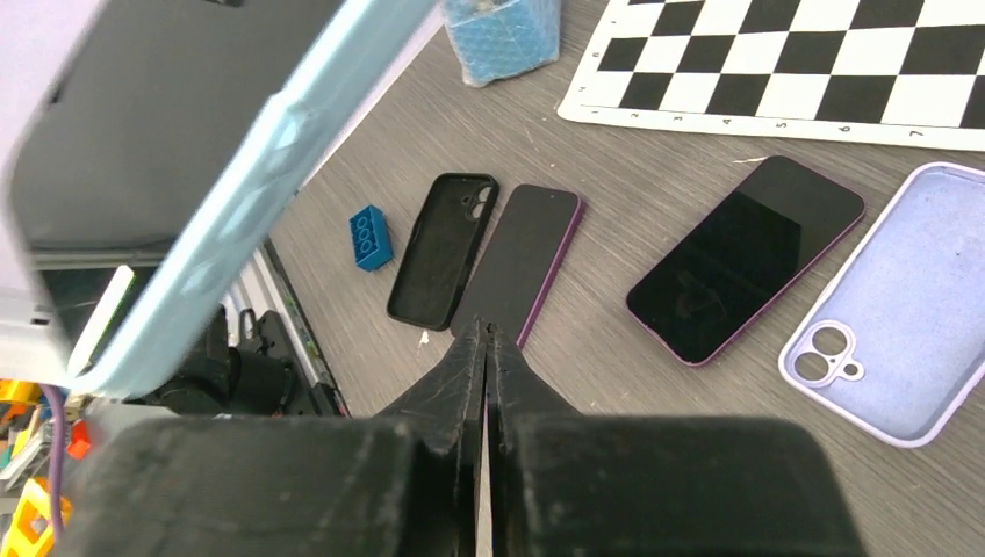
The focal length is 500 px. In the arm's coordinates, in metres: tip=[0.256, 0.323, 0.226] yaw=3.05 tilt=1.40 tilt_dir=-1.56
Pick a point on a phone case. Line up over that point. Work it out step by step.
Phone case: at (900, 302)
Where the gripper would land: (662, 445)
Error right in the image ~ 0.141 m
Error up in the image ~ 0.062 m
Image right, in the arm's axes = (cos(yaw), sin(yaw)) = (cos(3.05), sin(3.05)) = (-0.996, 0.091)
Image up, in the arm's axes = (-sin(yaw), cos(yaw)) = (-0.091, -0.996)
Move = error right * image right + error up * image up = 0.141 * (-0.996, 0.091) + 0.062 * (-0.091, -0.996) = (-0.146, -0.049) m
Goal = tip + move = (0.256, 0.323) + (-0.146, -0.049) = (0.110, 0.274) m
Distance to move = sqrt((-0.146)**2 + (-0.049)**2) = 0.154 m
Lined up already (within 0.02 m)? 0.154 >= 0.02, so no
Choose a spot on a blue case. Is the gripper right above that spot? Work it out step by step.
Blue case: at (367, 225)
Where the gripper would land: (662, 445)
Error right in the image ~ -0.254 m
Error up in the image ~ 0.234 m
Image right, in the arm's axes = (cos(yaw), sin(yaw)) = (cos(3.05), sin(3.05)) = (-0.996, 0.091)
Image up, in the arm's axes = (-sin(yaw), cos(yaw)) = (-0.091, -0.996)
Move = error right * image right + error up * image up = -0.254 * (-0.996, 0.091) + 0.234 * (-0.091, -0.996) = (0.232, -0.256) m
Goal = tip + move = (0.256, 0.323) + (0.232, -0.256) = (0.488, 0.067) m
Distance to move = sqrt(0.232**2 + (-0.256)**2) = 0.345 m
Lined up (within 0.02 m)? 0.345 >= 0.02, so no
